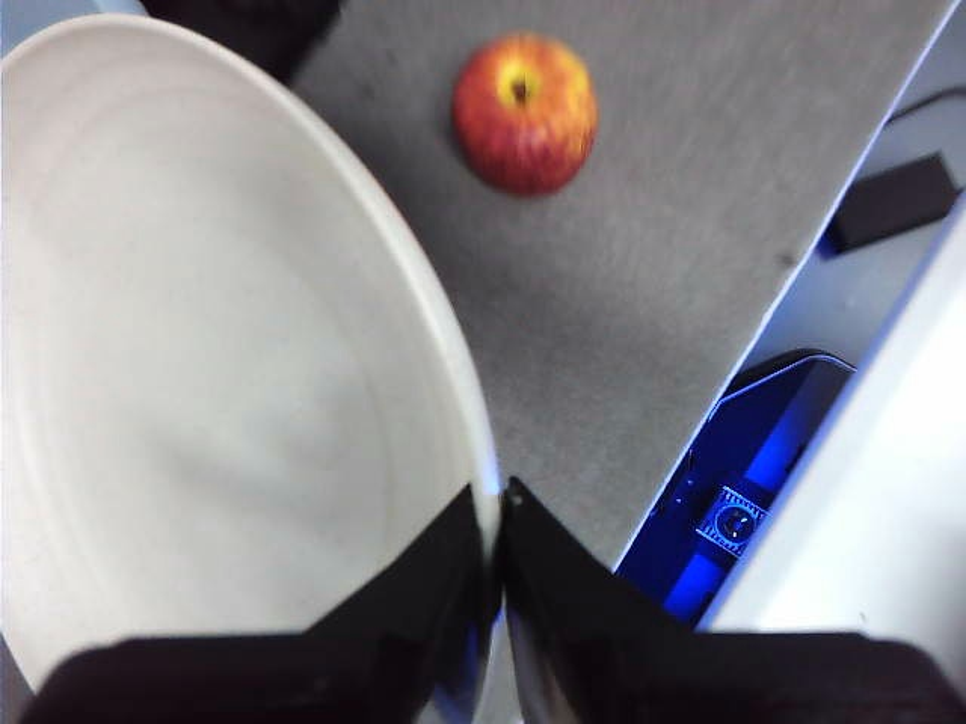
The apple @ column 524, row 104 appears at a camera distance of 33.5 centimetres.
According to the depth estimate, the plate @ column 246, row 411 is 18.1 centimetres from the camera.
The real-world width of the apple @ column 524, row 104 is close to 7.4 centimetres.
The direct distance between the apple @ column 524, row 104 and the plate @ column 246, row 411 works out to 22.2 centimetres.
